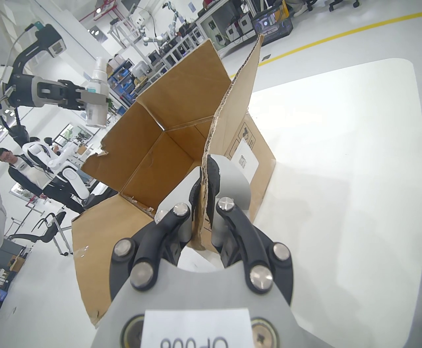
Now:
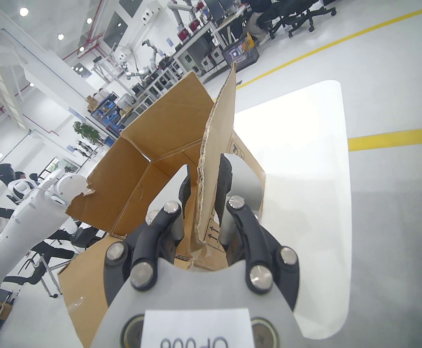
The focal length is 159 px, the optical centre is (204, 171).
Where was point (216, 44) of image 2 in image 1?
[245, 11]
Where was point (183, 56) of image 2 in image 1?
[206, 22]
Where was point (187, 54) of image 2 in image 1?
[212, 20]
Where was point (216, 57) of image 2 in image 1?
[243, 26]
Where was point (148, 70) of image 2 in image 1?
[166, 36]
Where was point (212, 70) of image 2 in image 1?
[237, 40]
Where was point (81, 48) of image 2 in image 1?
[98, 10]
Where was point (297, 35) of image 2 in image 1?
[338, 9]
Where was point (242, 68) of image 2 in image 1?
[272, 41]
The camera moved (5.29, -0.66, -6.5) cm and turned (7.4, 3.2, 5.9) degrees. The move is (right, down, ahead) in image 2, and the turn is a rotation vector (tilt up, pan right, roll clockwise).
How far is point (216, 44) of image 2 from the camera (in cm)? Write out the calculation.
Match in image 1: (245, 11)
Lens distortion: too large to triangulate
Estimated depth: about 355.0 cm
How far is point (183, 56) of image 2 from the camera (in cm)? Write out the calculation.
Match in image 1: (206, 22)
Lens distortion: too large to triangulate
Estimated depth: about 370.1 cm
